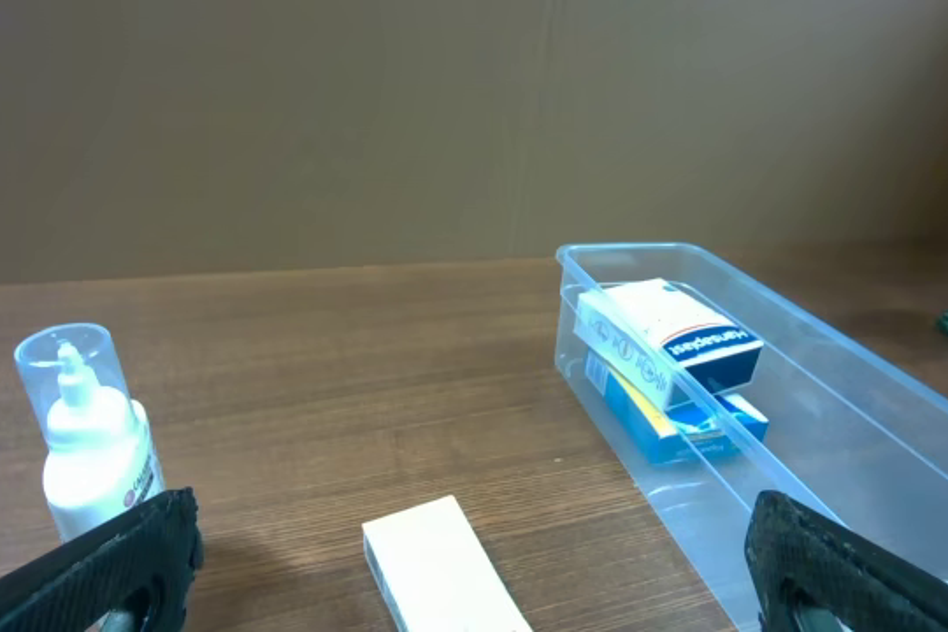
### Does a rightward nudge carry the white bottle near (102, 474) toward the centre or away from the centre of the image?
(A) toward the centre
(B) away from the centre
(A)

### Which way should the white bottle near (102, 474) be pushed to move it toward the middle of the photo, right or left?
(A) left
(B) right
(B)

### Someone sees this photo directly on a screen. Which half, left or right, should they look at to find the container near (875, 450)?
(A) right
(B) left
(A)

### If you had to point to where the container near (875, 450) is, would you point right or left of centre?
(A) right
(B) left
(A)

